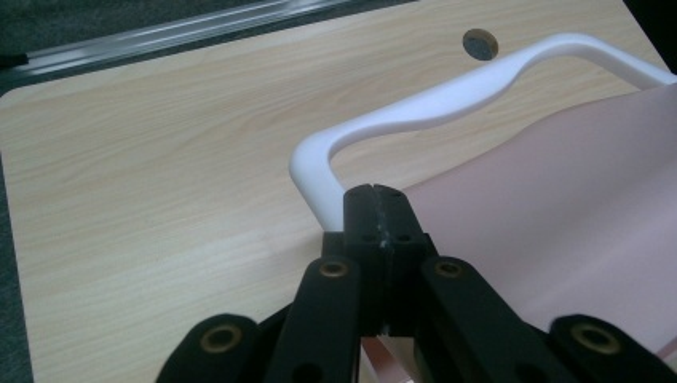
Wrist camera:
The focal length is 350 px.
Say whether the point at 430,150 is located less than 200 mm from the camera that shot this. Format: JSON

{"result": false}

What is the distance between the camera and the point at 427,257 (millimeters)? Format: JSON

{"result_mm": 80}

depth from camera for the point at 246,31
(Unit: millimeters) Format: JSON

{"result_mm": 1164}

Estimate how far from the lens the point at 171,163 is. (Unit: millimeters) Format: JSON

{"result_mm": 355}

